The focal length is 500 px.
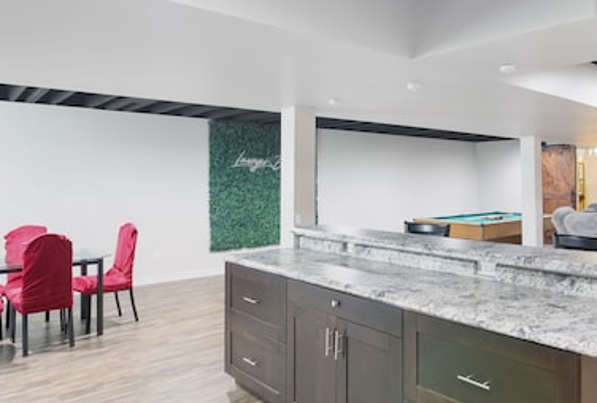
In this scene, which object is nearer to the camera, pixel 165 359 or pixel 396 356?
pixel 396 356

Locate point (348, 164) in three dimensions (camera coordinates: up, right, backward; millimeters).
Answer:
(717, 971, -9364)

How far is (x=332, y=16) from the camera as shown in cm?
229

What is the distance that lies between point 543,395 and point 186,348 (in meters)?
3.49

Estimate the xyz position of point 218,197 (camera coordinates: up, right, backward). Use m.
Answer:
(0.09, -1.19, -8.02)

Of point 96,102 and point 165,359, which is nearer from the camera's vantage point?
point 165,359

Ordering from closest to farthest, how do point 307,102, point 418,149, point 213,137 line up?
1. point 307,102
2. point 213,137
3. point 418,149

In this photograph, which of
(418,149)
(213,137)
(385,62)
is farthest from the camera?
(418,149)

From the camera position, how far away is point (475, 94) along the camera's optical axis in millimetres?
3759

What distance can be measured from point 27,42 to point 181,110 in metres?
4.61

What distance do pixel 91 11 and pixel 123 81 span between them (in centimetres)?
183

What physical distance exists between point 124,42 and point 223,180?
17.9 feet

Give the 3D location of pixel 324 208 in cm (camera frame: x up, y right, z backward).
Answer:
(-11, 51, -909)

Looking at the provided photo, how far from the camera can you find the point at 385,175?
32.6 ft

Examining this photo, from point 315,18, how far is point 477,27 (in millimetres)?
779

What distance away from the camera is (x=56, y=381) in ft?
13.4

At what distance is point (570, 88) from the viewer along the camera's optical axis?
378 cm

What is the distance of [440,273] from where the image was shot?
2805mm

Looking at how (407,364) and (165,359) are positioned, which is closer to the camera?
(407,364)

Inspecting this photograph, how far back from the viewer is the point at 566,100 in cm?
387

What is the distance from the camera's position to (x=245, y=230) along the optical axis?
27.2 feet

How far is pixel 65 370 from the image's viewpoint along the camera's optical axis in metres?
4.29

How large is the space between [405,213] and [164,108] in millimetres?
5382
